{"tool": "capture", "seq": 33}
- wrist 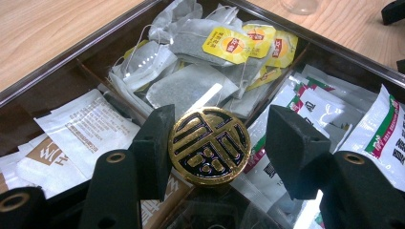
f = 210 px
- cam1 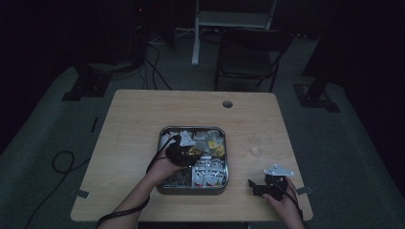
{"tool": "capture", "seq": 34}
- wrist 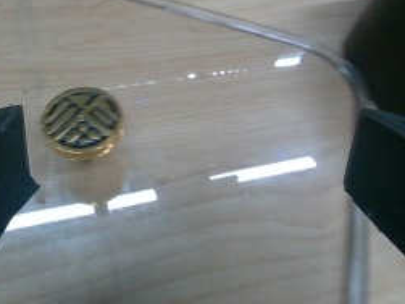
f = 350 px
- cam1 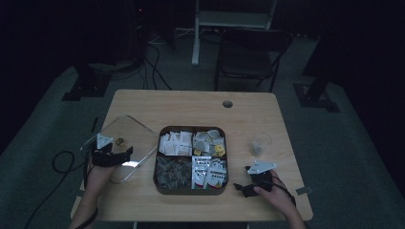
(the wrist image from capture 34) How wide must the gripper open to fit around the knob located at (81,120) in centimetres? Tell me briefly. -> The knob located at (81,120): about 3 centimetres.
